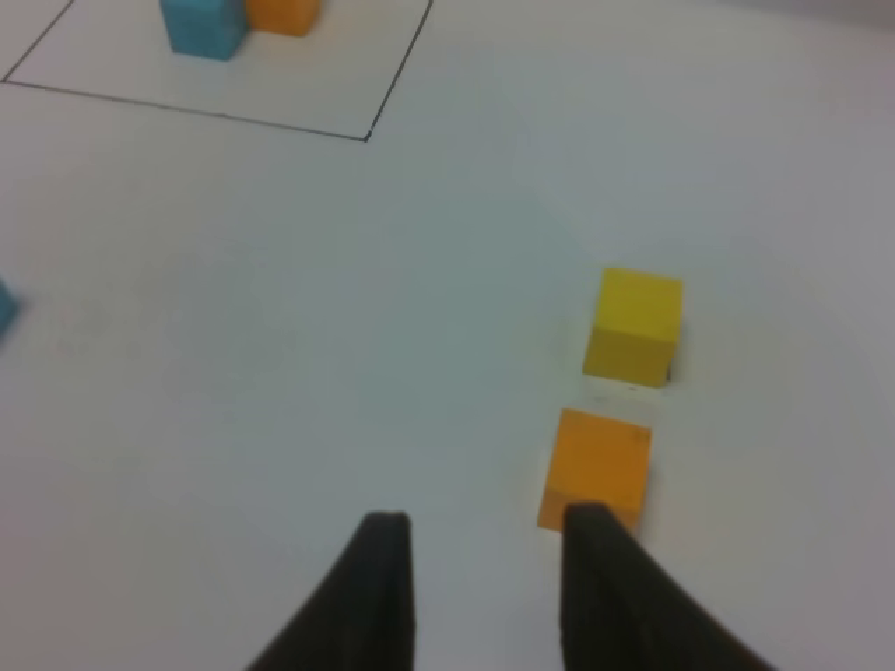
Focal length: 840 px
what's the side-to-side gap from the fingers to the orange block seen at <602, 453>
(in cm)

6.4 right

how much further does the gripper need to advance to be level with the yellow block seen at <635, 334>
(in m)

0.273

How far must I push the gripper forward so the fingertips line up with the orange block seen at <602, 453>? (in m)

0.218

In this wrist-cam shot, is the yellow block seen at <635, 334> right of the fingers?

yes

